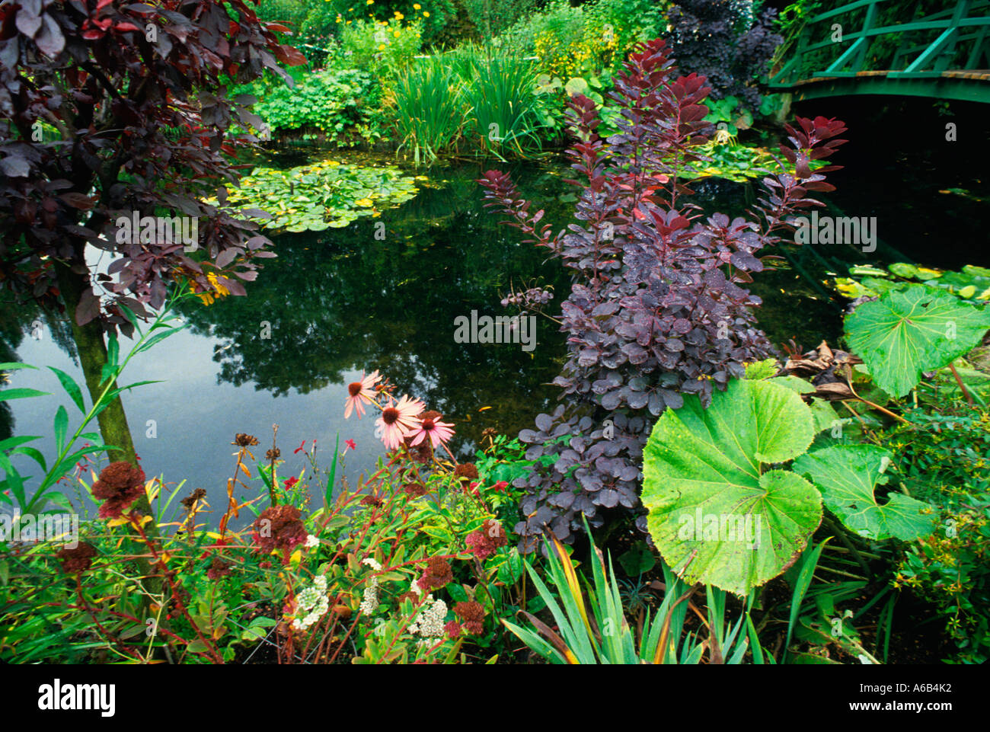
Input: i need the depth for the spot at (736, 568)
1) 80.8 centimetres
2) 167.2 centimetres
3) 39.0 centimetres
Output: 2
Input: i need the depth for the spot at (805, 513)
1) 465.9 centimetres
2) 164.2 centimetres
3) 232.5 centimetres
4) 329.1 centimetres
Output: 2
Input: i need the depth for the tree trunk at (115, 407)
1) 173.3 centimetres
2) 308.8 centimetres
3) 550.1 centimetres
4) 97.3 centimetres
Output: 1
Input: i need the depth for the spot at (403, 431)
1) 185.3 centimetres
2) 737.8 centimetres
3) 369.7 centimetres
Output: 1
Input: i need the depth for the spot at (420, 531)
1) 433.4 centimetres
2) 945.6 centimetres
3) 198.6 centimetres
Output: 3
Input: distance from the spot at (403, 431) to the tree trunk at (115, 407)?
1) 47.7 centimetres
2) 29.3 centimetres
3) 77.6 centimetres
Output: 3
